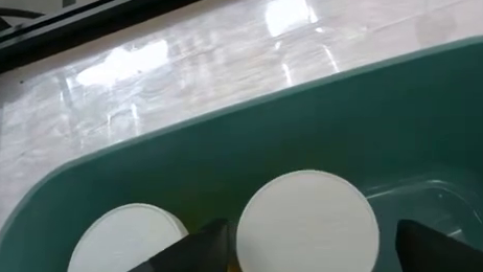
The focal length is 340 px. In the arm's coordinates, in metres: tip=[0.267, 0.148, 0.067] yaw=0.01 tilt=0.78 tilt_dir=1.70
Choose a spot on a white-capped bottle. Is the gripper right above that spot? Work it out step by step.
White-capped bottle: pixel (306, 242)
Where the gripper would land: (315, 233)
Error right in the image ~ -0.003 m
Error up in the image ~ -0.002 m
Image right, in the arm's axes = (cos(yaw), sin(yaw)) = (cos(0.01), sin(0.01)) = (1.000, 0.010)
Image up, in the arm's axes = (-sin(yaw), cos(yaw)) = (-0.010, 1.000)
Move = error right * image right + error up * image up = -0.003 * (1.000, 0.010) + (-0.002) * (-0.010, 1.000) = (-0.003, -0.002) m
New position = tip + move = (0.267, 0.148) + (-0.003, -0.002) = (0.264, 0.146) m
Distance to move = sqrt((-0.003)**2 + (-0.002)**2) = 0.004 m
Lined up (within 0.02 m)? 0.004 < 0.02, so yes
